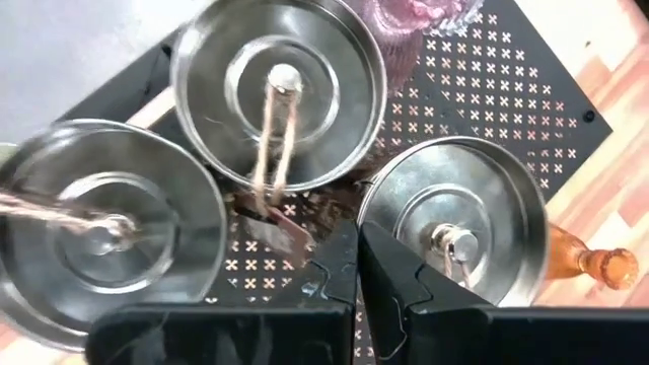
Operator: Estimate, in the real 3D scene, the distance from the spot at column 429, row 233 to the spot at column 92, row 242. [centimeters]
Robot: 12
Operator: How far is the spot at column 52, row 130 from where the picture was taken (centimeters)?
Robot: 10
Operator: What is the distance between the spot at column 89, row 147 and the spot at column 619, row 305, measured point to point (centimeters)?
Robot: 58
